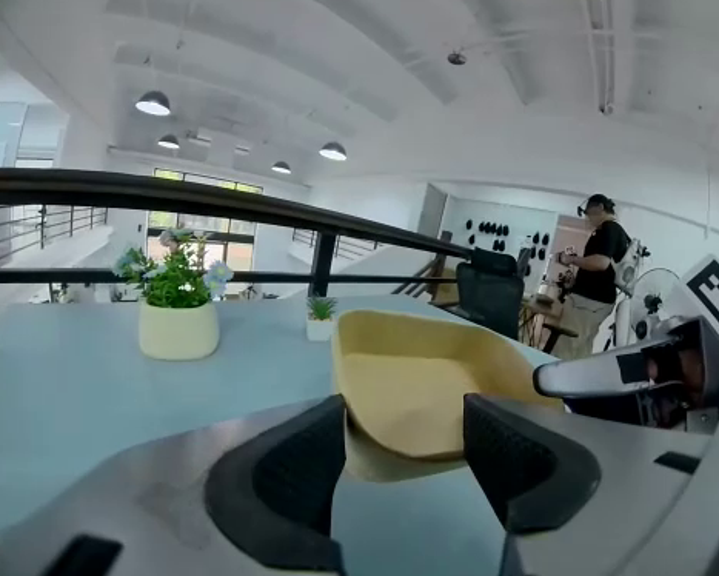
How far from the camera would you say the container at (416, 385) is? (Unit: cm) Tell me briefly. Along the camera's viewing axis, the container at (416, 385) is 14.2 cm out.
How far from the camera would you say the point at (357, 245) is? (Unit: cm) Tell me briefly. Along the camera's viewing axis, the point at (357, 245) is 573.6 cm out.
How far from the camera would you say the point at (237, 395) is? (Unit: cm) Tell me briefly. Along the camera's viewing axis, the point at (237, 395) is 27.6 cm out.
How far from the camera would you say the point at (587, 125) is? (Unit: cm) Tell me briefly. Along the camera's viewing axis, the point at (587, 125) is 177.7 cm out.
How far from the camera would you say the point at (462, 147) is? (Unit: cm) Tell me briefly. Along the camera's viewing axis, the point at (462, 147) is 328.2 cm out.
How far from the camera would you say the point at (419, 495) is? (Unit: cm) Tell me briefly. Along the camera's viewing axis, the point at (419, 495) is 17.5 cm out.
